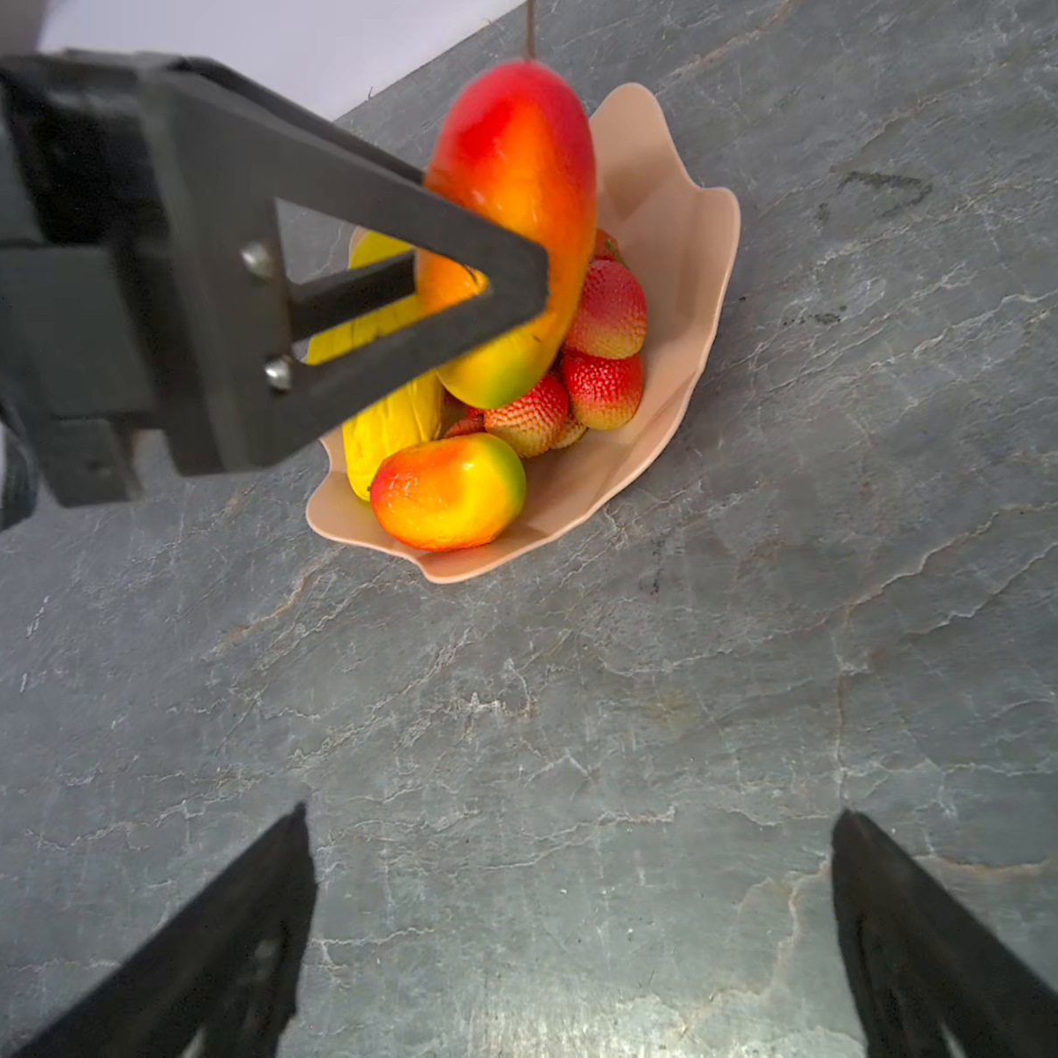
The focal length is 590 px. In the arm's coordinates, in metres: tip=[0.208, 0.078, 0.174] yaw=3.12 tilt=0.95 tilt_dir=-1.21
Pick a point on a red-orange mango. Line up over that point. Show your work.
Red-orange mango: at (448, 490)
Going straight down, the gripper lands at: (759, 798)
Error right in the picture ≈ -0.093 m
Error up in the picture ≈ 0.109 m
Picture right, in the arm's axes = (cos(yaw), sin(yaw)) = (cos(3.12), sin(3.12)) = (-1.000, 0.022)
Picture up, in the arm's axes = (-sin(yaw), cos(yaw)) = (-0.022, -1.000)
Move = error right · picture right + error up · picture up = -0.093 · (-1.000, 0.022) + 0.109 · (-0.022, -1.000) = (0.091, -0.111) m
Goal = tip + move = (0.208, 0.078) + (0.091, -0.111) = (0.299, -0.033) m
Length of the move = √(0.091² + (-0.111)²) = 0.144 m
Lined up to begin with (within 0.02 m)? 0.144 ≥ 0.02, so no
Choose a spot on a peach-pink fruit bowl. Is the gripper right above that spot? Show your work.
Peach-pink fruit bowl: at (686, 302)
Going straight down, the gripper lands at: (759, 798)
Error right in the picture ≈ 0.000 m
Error up in the picture ≈ 0.196 m
Picture right, in the arm's axes = (cos(yaw), sin(yaw)) = (cos(3.12), sin(3.12)) = (-1.000, 0.022)
Picture up, in the arm's axes = (-sin(yaw), cos(yaw)) = (-0.022, -1.000)
Move = error right · picture right + error up · picture up = 0.000 · (-1.000, 0.022) + 0.196 · (-0.022, -1.000) = (-0.004, -0.196) m
Goal = tip + move = (0.208, 0.078) + (-0.004, -0.196) = (0.204, -0.118) m
Length of the move = √((-0.004)² + (-0.196)²) = 0.196 m
Lined up (within 0.02 m)? 0.196 ≥ 0.02, so no
